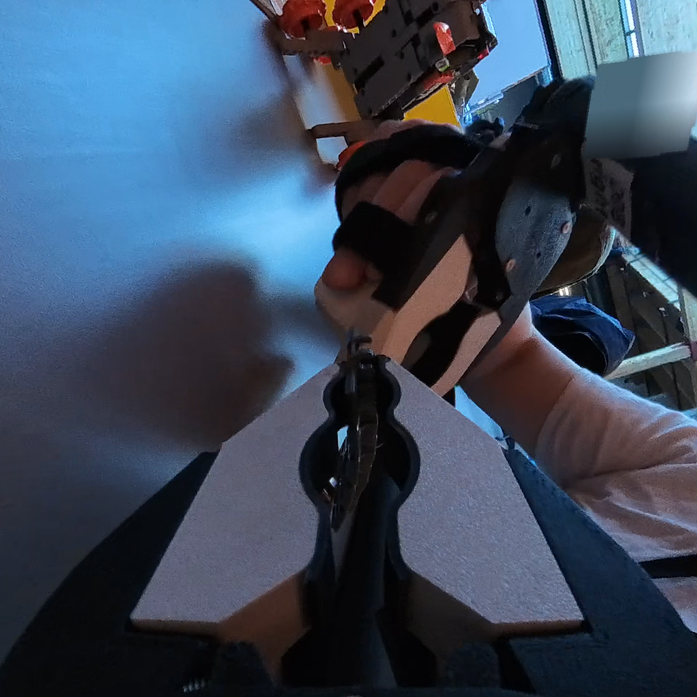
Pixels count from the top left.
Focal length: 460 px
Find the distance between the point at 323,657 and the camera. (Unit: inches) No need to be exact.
I'd say 6 in.
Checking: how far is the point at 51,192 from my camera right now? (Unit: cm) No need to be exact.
Approximately 14 cm.
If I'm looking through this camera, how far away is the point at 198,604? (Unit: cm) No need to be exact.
Approximately 6 cm.
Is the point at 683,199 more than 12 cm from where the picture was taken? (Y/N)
Y
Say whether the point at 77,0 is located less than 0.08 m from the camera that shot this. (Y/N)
N
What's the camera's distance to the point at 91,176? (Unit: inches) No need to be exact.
6 in.
